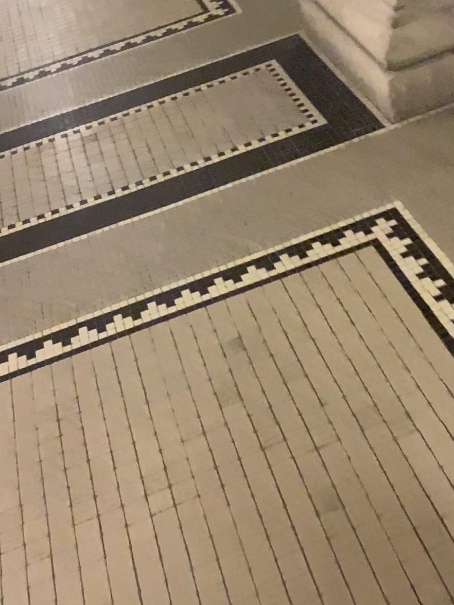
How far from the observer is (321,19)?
2403 mm

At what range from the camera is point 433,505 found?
4.29 ft

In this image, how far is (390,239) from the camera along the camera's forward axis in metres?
1.81

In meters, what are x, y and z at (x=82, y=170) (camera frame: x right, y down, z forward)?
(-0.42, -0.38, 2.38)

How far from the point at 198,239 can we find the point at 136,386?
47cm

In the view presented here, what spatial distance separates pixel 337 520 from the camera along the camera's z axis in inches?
52.3

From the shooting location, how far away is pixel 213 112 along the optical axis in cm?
246

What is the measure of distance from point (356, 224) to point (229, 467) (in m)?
0.70

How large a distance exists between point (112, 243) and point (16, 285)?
25 centimetres

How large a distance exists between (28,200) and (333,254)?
957 mm

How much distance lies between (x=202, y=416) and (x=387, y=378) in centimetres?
36

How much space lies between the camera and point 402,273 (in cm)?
172

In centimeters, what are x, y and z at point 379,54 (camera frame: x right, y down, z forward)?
(41, -67, 219)

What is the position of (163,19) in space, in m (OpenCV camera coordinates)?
(-0.24, -1.08, 3.11)

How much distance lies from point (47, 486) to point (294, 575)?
51 centimetres

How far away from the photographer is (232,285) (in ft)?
5.99

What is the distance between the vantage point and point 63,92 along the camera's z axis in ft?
9.22

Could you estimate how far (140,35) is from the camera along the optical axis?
3.05 metres
